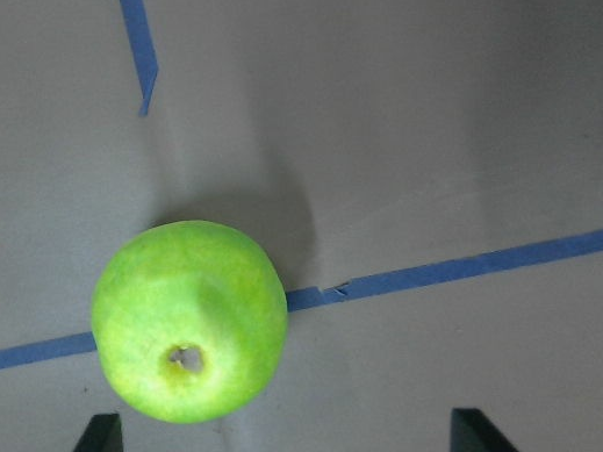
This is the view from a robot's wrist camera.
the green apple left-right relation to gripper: left
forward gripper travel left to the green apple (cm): 3.6
